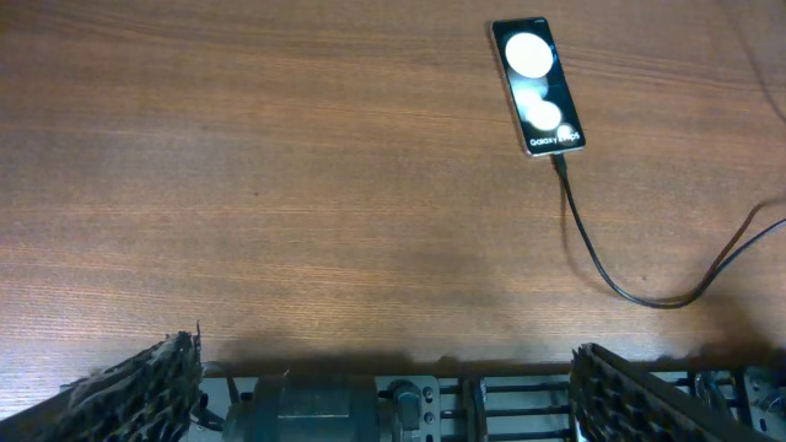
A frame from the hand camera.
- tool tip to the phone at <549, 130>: 401 mm.
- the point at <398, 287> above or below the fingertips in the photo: Above.
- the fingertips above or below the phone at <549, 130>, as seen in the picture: Below.
